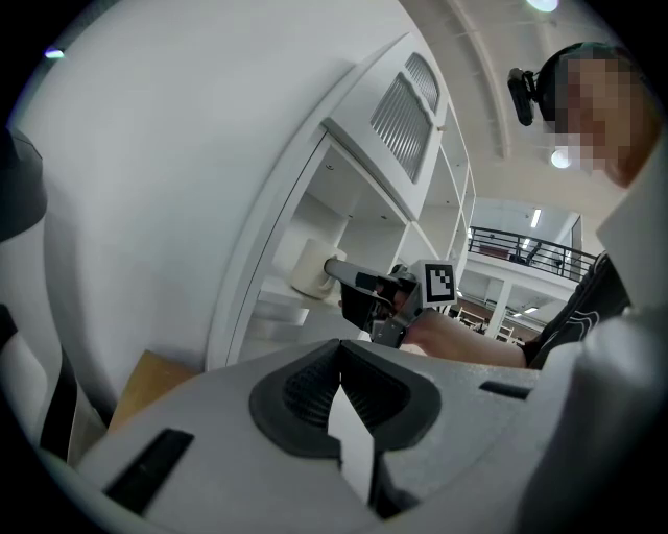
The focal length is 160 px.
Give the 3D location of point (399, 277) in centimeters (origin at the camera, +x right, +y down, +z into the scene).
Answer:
(8.8, 1.7, 20.8)

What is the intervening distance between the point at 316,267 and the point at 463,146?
954 millimetres

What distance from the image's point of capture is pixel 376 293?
7.99 inches

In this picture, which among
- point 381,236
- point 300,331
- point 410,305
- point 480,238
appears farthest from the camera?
point 480,238

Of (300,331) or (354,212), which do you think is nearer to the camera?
(354,212)

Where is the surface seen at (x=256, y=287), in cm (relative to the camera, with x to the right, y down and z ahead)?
(-10.4, 2.9, 19.3)

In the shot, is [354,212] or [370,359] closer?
[370,359]

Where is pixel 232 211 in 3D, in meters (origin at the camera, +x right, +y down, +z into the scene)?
(-0.178, -0.094, 0.236)

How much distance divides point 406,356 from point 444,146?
3.325 ft

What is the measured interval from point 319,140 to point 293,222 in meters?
0.27

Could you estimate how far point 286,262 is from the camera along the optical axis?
1.492 ft

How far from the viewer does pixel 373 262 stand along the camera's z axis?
396 millimetres

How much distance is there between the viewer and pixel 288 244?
0.45 meters

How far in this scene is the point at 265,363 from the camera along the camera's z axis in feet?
0.24

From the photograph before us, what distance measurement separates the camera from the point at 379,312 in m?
0.24

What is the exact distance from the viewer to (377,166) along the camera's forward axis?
0.24 m

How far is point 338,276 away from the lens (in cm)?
22.0

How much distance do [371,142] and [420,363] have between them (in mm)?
296

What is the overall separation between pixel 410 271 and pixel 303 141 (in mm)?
245

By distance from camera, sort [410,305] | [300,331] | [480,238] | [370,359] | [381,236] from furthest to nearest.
[480,238] > [300,331] > [381,236] > [410,305] > [370,359]

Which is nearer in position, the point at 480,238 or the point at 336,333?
the point at 336,333

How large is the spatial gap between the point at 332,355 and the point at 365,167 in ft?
0.92

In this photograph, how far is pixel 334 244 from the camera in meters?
0.53
